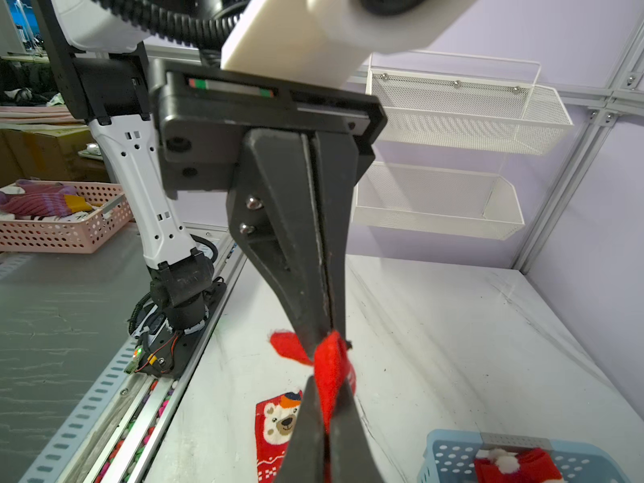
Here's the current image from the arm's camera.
the depth at the fabric at pixel x=330, y=365 (m)? Return JSON.
=> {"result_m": 0.082}
Length of the straight line joining point x=183, y=408 and the fabric at pixel x=330, y=365 (m)? Return JSON.
=> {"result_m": 0.412}
Point x=183, y=408 or point x=531, y=290, which one's closer? Return JSON.
=> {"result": "point x=183, y=408"}
Camera distance of point x=87, y=208 (m)? Return JSON.
=> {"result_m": 0.678}
How far does point x=617, y=263 lie from the point of view of this shot (m)? Return JSON.
=> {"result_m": 0.507}
Say whether point x=509, y=358 is located less than 0.64 meters from the camera that shot this. Return JSON.
=> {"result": true}
Checking: how far is point x=494, y=369 from point x=617, y=263 (m)? Return JSON.
=> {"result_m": 0.308}
What depth would a depth sensor at the camera report for point x=494, y=369 (m)? Return JSON.
=> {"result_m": 0.476}
